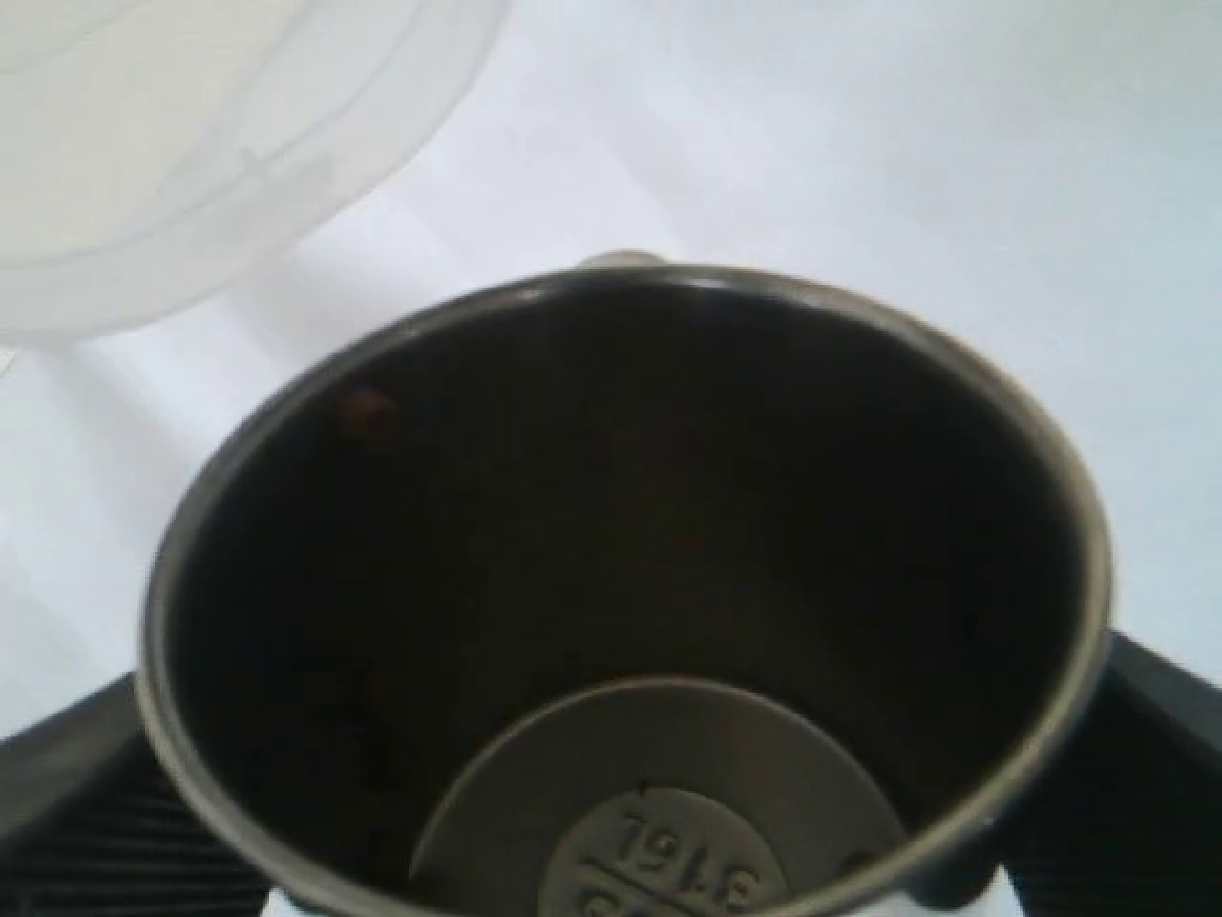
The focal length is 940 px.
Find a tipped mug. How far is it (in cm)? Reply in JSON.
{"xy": [631, 574], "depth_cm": 13.2}
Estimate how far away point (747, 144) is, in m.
0.353
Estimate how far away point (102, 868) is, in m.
0.071
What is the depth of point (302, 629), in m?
0.102
